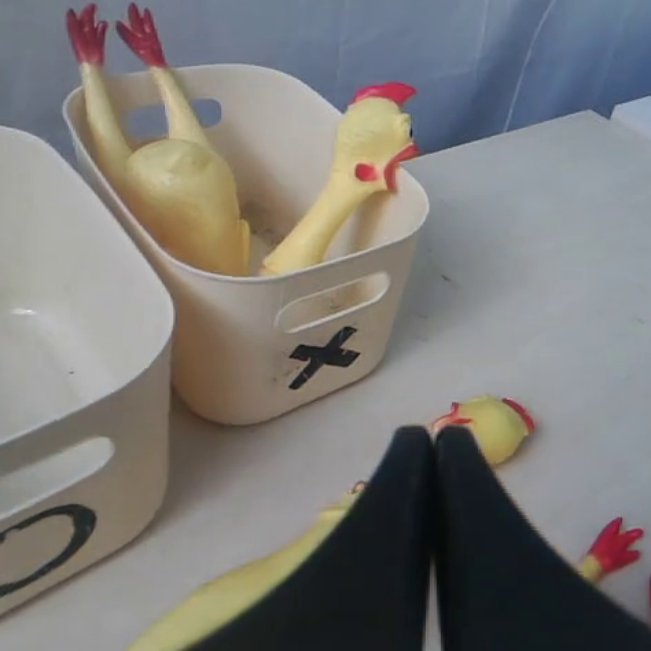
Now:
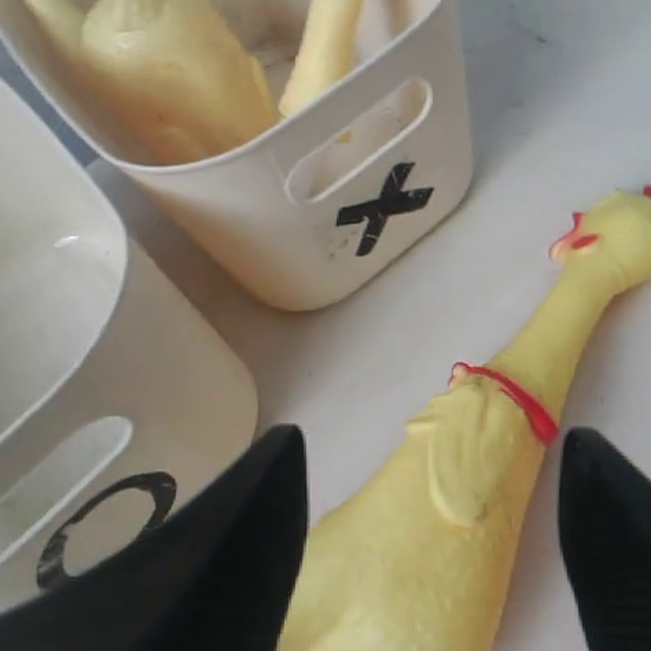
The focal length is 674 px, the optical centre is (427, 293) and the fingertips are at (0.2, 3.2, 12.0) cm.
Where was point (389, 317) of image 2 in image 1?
[292, 447]
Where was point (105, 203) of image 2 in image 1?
[158, 281]
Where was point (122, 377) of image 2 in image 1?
[133, 409]
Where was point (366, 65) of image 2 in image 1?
[361, 252]
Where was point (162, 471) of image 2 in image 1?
[93, 511]
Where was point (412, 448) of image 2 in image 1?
[324, 526]
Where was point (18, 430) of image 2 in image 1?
[46, 426]
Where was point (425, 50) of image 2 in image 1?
[395, 257]
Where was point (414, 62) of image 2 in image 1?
[387, 262]
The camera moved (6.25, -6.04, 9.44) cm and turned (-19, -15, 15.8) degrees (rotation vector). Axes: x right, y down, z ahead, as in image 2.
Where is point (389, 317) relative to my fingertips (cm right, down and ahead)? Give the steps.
Same point in image 1: (292, 447)
Lens distortion: small
Corrected for the turn = (292, 447) rotated by (19, 15, -15.8) degrees = (486, 227)
Parallax in x = 486 - 389 = 97 px
Pixels from centre = 486 - 427 = 59 px
Depth = (focal length * move right - pixels from centre * move ahead) / parallax = (674 * 6.25 - 59 * 9.44) / 97 = (4212.5 - 556.96) / 97 = 3655.54 / 97 = 37.7 cm
Right of the camera = (x - centre x) * depth / focal length = (389 - 427) * 37.7 / 674 = -2.1 cm
Down from the camera = (y - centre y) * depth / focal length = (317 - 293) * 37.7 / 674 = 1.3 cm
Offset = (right, down, depth) - fingertips = (-2.1, 1.3, 37.7) - (0.2, 3.2, 12.0) = (-2.3, -1.9, 25.7) cm
Would the fingertips close on that exact spot? no
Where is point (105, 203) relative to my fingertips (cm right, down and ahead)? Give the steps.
Same point in image 1: (158, 281)
Lens distortion: small
Corrected for the turn = (158, 281) rotated by (19, 15, -15.8) degrees = (315, 108)
Parallax in x = 315 - 105 = 210 px
Pixels from centre = 315 - 427 = -112 px
Depth = (focal length * move right - pixels from centre * move ahead) / parallax = (674 * 6.25 - (-112) * 9.44) / 210 = (4212.5 - (-1057.28)) / 210 = 5269.78 / 210 = 25.1 cm
Right of the camera = (x - centre x) * depth / focal length = (105 - 427) * 25.1 / 674 = -12.0 cm
Down from the camera = (y - centre y) * depth / focal length = (203 - 293) * 25.1 / 674 = -3.4 cm
Offset = (right, down, depth) - fingertips = (-12.0, -3.4, 25.1) - (0.2, 3.2, 12.0) = (-12.2, -6.6, 13.1) cm
Would the fingertips close on that exact spot? no
